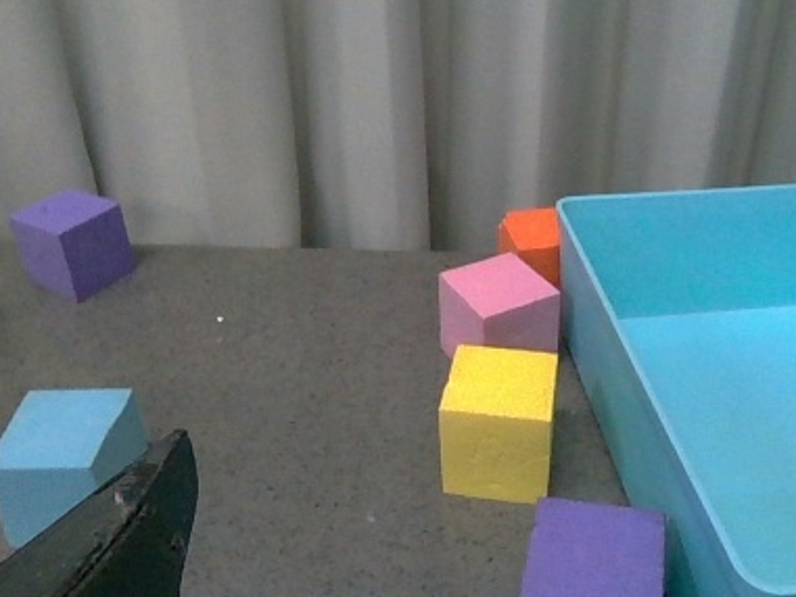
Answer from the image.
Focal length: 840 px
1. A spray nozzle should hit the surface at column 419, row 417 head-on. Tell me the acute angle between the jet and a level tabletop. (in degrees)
90
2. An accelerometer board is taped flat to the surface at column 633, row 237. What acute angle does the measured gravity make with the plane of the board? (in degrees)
2
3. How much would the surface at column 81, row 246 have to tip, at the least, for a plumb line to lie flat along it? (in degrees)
0
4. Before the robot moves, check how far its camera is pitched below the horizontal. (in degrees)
32
